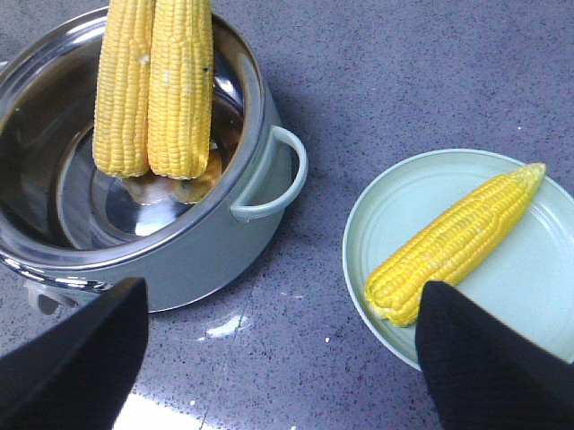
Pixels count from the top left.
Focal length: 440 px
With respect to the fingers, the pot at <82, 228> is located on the left.
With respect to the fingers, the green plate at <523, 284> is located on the right.
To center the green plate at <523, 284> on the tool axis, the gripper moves 7.5 in right and 4.8 in down.
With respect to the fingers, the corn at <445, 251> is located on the right.
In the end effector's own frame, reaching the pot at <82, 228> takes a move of 7.1 in left, 3.8 in down and 10.4 in forward.
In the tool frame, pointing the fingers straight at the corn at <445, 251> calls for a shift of 4.7 in right and 3.3 in down.
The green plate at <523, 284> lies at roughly 14.2 in from the camera.
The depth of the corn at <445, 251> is 13.2 in.
